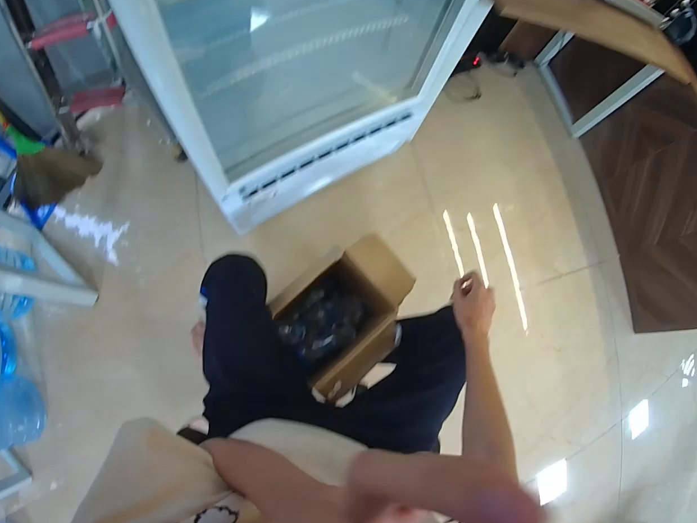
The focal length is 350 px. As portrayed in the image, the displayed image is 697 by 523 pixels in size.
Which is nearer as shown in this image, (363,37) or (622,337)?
(363,37)

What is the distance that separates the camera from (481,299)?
1.936 feet

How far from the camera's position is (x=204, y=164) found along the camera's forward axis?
56.7 cm

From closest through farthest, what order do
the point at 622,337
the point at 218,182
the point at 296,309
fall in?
the point at 218,182
the point at 296,309
the point at 622,337

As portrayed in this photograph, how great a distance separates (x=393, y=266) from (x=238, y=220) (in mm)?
404

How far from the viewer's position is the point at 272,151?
760 mm

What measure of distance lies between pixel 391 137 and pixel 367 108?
0.158 meters

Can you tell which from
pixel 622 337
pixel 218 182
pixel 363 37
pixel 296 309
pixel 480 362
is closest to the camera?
pixel 480 362

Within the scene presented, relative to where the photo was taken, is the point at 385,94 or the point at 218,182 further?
the point at 385,94

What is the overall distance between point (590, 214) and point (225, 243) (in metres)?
1.516

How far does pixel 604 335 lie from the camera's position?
116.9 centimetres

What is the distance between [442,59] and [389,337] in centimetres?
65.3

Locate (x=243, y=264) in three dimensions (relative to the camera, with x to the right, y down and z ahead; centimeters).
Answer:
(-22.1, 0.6, 70.4)

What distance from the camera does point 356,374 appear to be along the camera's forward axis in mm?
702

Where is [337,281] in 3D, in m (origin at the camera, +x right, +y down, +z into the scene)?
(-0.030, 0.056, 0.978)

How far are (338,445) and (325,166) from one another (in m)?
0.652

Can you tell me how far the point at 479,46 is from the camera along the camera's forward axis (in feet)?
4.252

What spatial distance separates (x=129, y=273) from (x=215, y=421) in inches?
25.18

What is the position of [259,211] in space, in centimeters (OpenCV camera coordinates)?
(-22.8, -12.7, 85.5)

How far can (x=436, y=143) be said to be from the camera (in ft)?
4.035

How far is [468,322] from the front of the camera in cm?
57.5

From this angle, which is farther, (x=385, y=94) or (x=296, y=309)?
(x=296, y=309)

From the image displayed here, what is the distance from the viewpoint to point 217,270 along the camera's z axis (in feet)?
2.250
